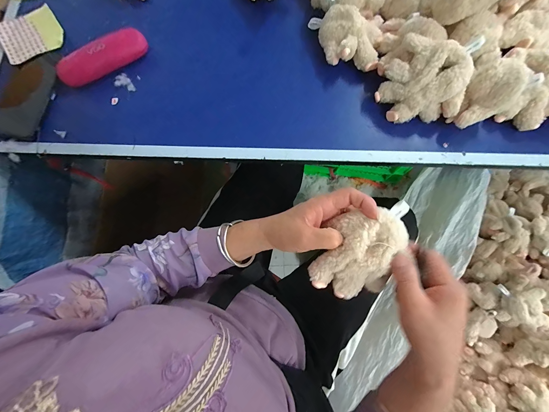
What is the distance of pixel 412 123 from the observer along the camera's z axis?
0.393m

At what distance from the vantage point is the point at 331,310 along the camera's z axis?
437mm

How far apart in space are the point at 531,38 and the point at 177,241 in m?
0.603

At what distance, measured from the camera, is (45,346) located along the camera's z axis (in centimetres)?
18.0

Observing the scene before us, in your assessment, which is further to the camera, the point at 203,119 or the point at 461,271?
the point at 461,271

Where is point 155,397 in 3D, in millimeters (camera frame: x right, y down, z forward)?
(-93, 149, 187)

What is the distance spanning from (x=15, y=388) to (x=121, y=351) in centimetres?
6.2

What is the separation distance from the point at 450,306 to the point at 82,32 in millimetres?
704

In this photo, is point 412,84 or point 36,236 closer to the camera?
point 412,84

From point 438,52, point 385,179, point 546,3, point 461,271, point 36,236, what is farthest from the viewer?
point 385,179

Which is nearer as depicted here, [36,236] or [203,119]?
[203,119]

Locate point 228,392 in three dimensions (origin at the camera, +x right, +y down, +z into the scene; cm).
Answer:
(-4.3, 17.7, 22.7)

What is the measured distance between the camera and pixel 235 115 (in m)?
0.413

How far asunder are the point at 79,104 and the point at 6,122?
0.113 meters

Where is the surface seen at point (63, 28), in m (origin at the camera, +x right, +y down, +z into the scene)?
(-0.382, -0.322, 0.434)

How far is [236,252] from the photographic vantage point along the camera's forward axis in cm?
33.7

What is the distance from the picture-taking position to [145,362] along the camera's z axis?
20.3cm

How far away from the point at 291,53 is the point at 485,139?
35.2 centimetres

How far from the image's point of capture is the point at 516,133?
38.4 centimetres

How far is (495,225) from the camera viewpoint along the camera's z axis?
29.59 inches

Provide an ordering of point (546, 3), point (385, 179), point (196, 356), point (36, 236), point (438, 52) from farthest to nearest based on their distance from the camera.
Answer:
point (385, 179), point (36, 236), point (546, 3), point (438, 52), point (196, 356)

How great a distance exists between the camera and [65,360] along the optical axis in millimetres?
174

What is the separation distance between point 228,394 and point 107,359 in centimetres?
11.1
